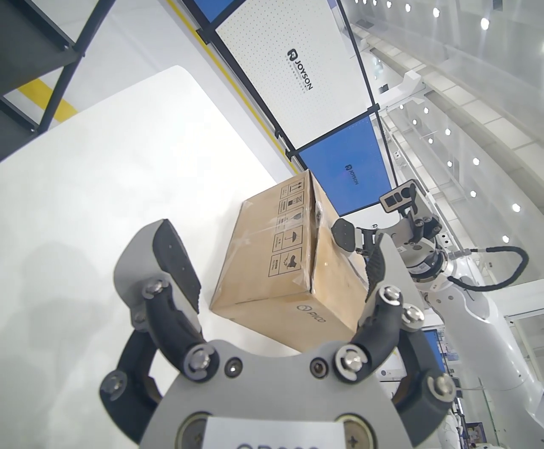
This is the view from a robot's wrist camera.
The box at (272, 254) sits 0.28 metres from the camera.
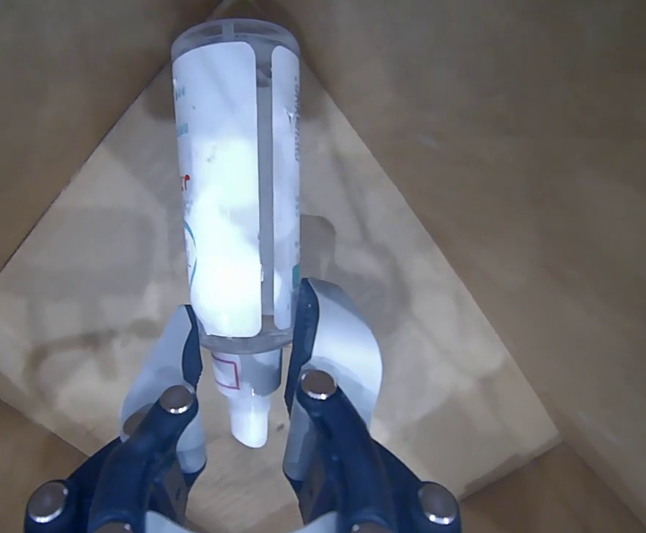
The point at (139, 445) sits 0.07 metres from the camera.
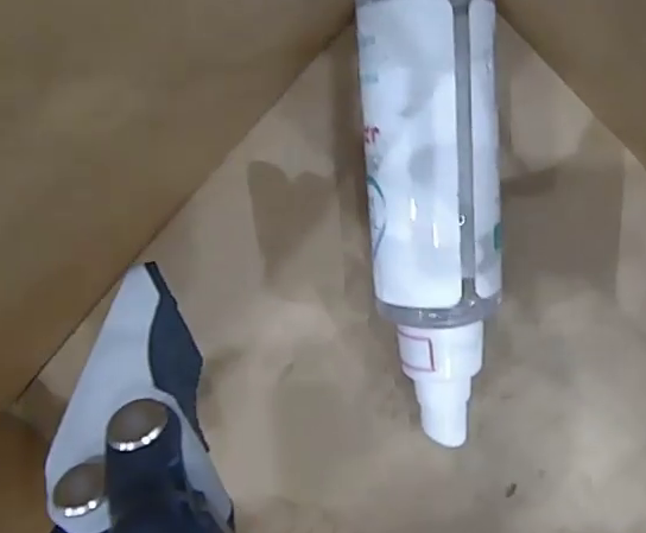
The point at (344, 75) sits 0.19 metres from the camera.
